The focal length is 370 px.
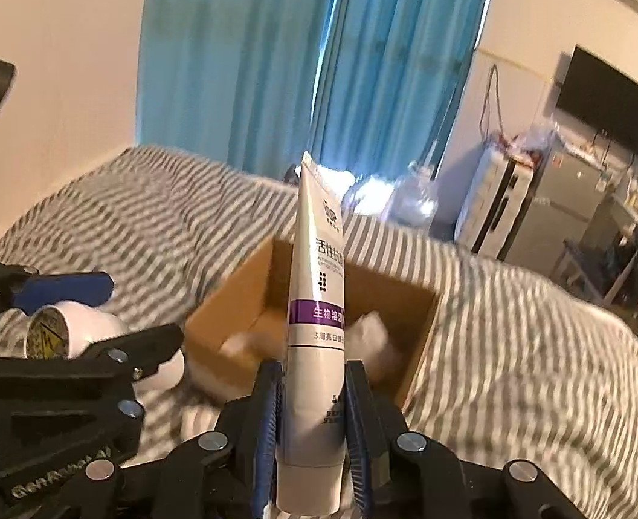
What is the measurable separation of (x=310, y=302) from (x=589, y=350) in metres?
0.50

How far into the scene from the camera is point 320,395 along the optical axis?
0.10m

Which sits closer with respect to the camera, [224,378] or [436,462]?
[436,462]

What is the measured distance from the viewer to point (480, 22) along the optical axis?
5.853 ft

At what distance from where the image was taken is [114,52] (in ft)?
2.43

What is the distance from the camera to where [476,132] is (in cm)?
209.7

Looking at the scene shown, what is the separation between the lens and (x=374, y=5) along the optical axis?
1.96 m

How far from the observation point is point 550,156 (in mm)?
1651

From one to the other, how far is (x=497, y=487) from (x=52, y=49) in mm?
937

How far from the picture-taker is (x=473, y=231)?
1.97 metres

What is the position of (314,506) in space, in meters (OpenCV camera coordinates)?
(-0.001, 0.073, 0.093)

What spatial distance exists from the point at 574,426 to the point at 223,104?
1567 mm

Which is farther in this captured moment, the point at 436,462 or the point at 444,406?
the point at 444,406

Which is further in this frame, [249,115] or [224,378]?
[249,115]

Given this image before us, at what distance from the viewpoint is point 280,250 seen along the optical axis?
47.2 cm

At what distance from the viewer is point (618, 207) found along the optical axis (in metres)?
1.68

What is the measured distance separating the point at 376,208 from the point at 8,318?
194.8cm

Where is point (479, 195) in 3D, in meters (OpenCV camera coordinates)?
(0.866, -0.352, 1.865)

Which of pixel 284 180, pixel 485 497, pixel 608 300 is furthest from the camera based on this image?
pixel 284 180

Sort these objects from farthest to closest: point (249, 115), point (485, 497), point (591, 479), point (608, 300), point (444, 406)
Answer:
point (249, 115) → point (608, 300) → point (444, 406) → point (591, 479) → point (485, 497)

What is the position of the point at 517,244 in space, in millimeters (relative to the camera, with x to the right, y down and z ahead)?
(1134, -92, 1917)

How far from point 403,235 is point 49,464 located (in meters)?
0.68

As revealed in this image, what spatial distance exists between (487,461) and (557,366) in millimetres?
201
